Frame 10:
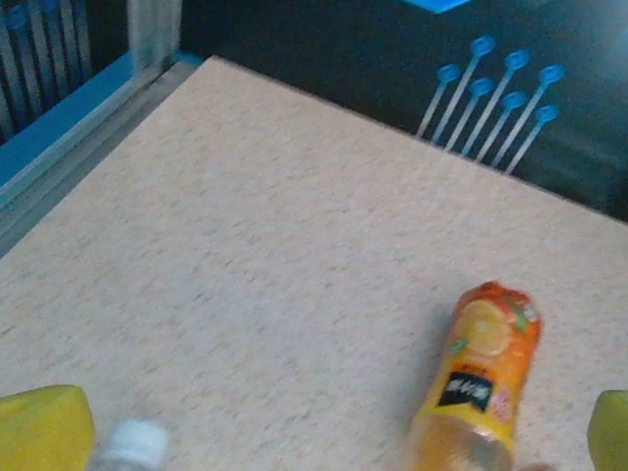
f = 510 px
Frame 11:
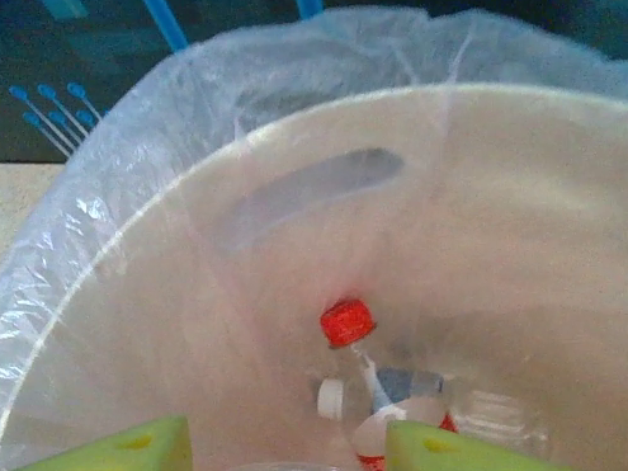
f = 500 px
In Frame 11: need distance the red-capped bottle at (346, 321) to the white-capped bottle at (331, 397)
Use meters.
It comes to 0.115 m.
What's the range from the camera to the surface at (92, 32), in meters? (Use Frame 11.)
About 0.403 m from the camera.
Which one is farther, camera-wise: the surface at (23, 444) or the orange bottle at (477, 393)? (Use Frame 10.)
The farther one is the orange bottle at (477, 393).
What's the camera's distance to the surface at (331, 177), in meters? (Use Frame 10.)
Maybe 0.497 m.
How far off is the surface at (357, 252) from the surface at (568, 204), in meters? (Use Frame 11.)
Roughly 0.100 m.
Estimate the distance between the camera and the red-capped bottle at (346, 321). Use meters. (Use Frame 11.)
Its depth is about 0.290 m.
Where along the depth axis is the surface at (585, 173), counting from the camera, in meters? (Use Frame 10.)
The depth is 0.543 m.
